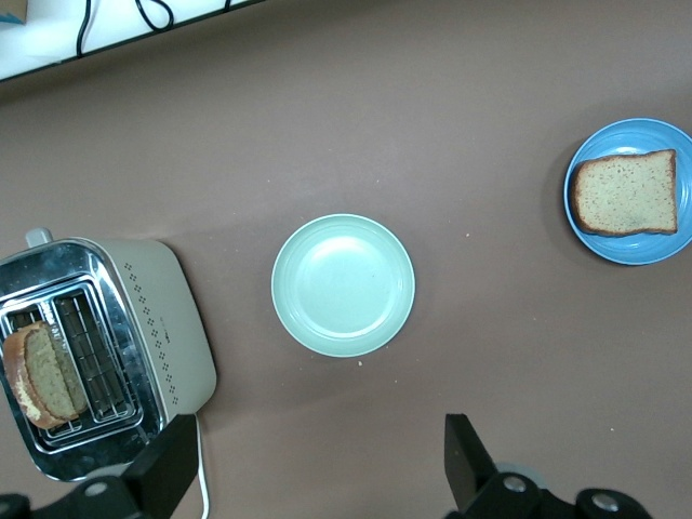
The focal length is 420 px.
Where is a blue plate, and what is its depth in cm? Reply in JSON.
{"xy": [630, 135], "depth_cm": 57.3}
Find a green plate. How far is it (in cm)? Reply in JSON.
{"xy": [342, 276], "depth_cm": 59.7}
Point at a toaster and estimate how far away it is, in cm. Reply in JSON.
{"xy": [114, 297], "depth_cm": 42.7}
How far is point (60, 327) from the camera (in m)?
0.431
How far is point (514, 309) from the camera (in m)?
0.599
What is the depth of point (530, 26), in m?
0.582
